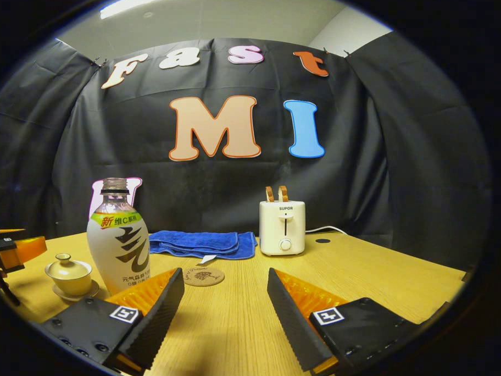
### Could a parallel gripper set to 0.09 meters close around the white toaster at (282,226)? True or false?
False.

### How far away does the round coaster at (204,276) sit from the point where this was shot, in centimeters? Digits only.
35.8

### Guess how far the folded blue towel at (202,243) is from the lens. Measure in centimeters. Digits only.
56.7

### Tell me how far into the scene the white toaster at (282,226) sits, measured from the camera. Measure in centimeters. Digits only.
44.4

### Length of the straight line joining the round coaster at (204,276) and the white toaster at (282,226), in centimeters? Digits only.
24.3

